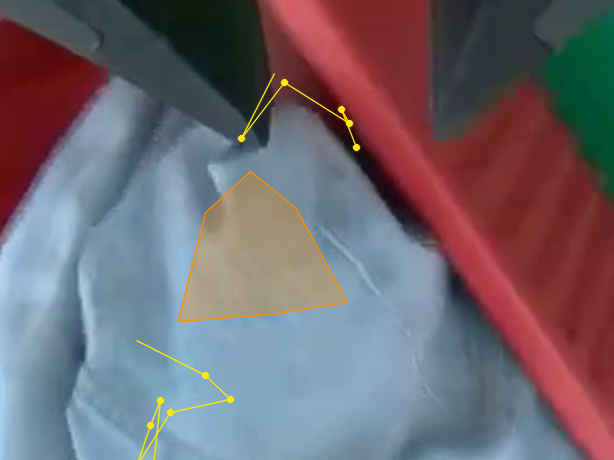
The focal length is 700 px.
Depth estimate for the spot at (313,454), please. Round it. roughly 29 cm
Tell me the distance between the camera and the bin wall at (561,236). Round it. roughly 36 cm
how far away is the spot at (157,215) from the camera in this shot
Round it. roughly 31 cm
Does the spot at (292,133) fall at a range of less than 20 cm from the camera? no
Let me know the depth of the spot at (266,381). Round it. roughly 29 cm
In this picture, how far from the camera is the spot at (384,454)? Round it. roughly 30 cm
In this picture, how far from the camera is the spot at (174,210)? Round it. roughly 30 cm
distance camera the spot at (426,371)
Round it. roughly 32 cm
